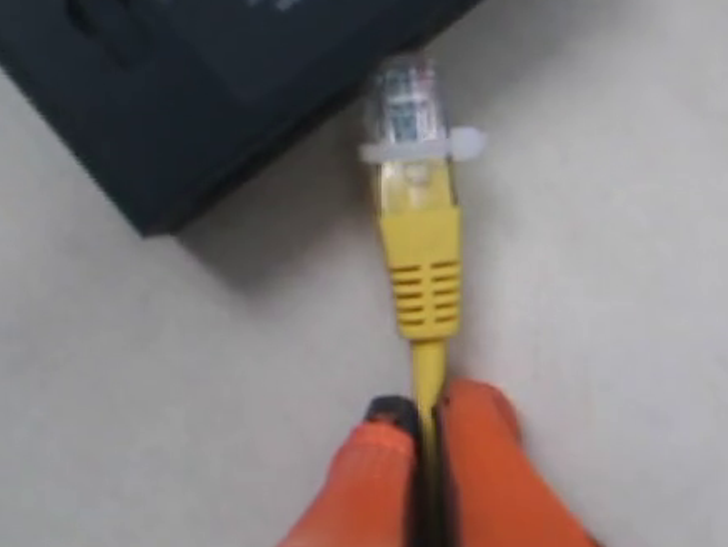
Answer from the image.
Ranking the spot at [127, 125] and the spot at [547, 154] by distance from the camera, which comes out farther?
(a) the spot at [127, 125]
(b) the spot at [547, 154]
b
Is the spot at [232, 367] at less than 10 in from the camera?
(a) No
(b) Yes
b
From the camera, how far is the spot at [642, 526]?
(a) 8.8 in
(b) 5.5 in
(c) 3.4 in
b
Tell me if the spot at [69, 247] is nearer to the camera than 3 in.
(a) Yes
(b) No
b
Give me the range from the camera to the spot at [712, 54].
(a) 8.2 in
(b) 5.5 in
b
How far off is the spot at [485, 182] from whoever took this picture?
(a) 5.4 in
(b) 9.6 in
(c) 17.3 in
a
